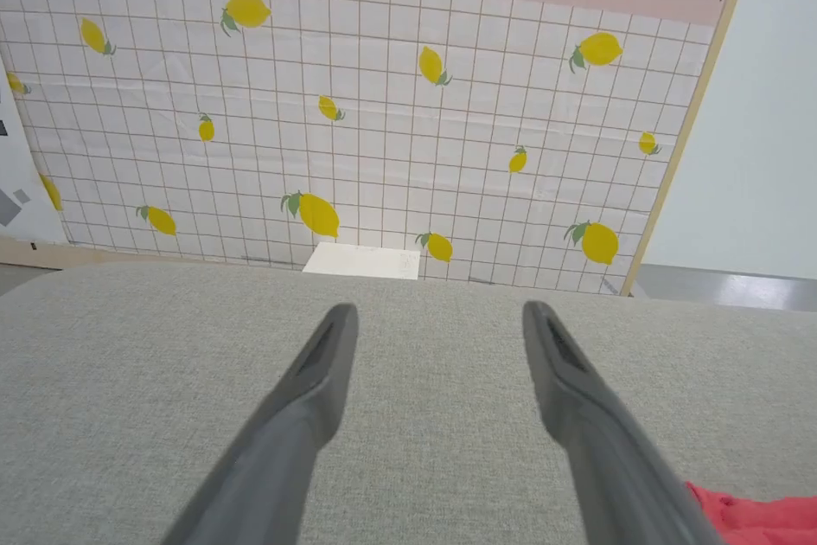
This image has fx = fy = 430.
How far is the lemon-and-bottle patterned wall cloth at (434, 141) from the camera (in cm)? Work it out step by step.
Actual size: about 127.5 cm
Edge pixels: (30, 141), (676, 141)
Size in pixels = 676 - 30 = 646 px
Distance = focal length * actual size / size in pixels = 430 * 127.5 / 646 = 84.9 cm
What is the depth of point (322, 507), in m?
0.201
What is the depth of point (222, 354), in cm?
29.2
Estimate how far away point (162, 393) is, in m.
0.257
